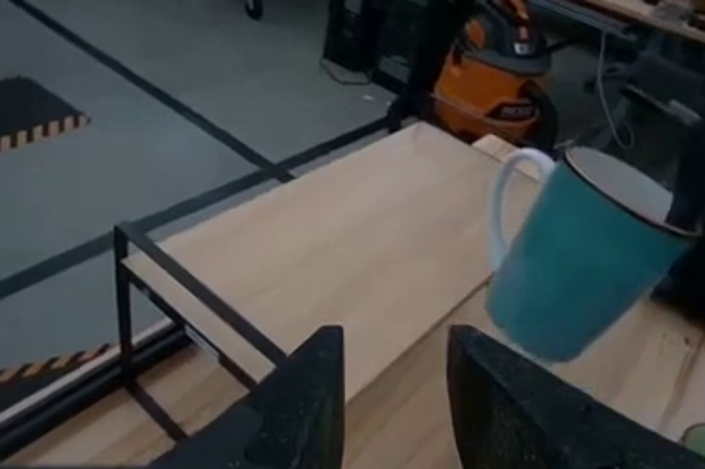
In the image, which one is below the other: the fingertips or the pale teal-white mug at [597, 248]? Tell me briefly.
The fingertips appear below the pale teal-white mug at [597, 248] in the image.
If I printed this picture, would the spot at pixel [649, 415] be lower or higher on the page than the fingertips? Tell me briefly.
In the picture, the spot at pixel [649, 415] appears lower than the fingertips.
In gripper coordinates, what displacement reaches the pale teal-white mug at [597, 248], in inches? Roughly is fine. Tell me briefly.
You'd move 5 inches right, 2 inches down and 9 inches forward.
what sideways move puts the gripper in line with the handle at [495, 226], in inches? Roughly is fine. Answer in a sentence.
The left-right offset of the handle at [495, 226] with respect to the end effector is 5 inches right.
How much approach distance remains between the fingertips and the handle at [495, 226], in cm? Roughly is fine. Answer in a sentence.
Looking down the gripper's axis, the fingertips are behind the handle at [495, 226] by 41 centimetres.
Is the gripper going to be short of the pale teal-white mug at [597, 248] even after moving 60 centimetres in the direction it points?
No
